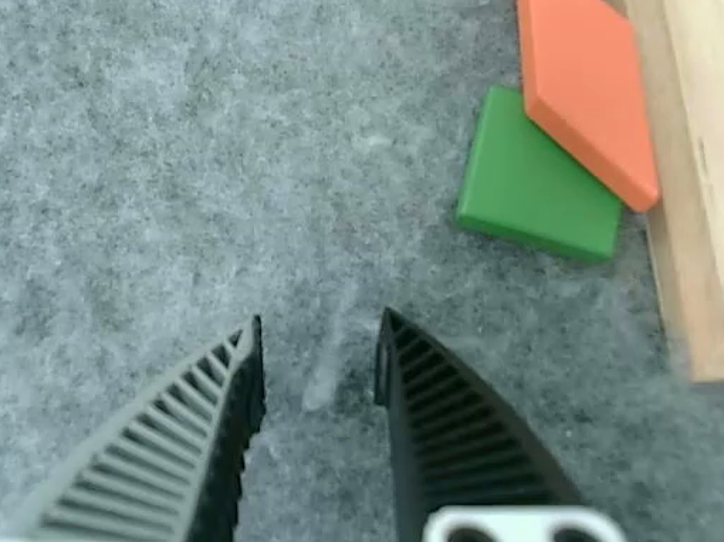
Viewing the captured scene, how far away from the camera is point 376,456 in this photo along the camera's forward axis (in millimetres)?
145

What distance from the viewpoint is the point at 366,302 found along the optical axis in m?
0.152

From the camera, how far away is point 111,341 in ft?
0.483

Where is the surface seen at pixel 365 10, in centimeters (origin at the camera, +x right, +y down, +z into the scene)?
(0.1, -6.7, 16.5)

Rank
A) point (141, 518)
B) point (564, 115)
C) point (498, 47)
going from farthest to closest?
point (498, 47), point (564, 115), point (141, 518)

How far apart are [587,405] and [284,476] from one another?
0.070m

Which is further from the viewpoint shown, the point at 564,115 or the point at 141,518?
the point at 564,115

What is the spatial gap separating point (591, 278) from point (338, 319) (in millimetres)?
61

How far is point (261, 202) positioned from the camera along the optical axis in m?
0.155

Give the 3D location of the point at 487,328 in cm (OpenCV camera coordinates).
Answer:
(2.9, 1.3, 15.2)

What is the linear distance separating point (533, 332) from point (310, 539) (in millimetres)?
69

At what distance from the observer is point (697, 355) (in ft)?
0.479

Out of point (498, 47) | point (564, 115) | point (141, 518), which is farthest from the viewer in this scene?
point (498, 47)

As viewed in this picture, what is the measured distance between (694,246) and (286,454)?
0.338ft

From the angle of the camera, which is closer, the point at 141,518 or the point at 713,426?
the point at 141,518

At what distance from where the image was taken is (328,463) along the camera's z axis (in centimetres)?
14.5

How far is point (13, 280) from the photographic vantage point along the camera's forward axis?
14.9 cm

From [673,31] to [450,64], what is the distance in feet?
0.189

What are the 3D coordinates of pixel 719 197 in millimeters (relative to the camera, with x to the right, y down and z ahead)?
(86, -18, 160)

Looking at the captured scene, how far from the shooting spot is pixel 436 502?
3.36 inches

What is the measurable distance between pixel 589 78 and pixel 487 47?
29 mm

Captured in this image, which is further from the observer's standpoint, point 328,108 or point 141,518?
point 328,108

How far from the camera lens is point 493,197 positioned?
147 mm
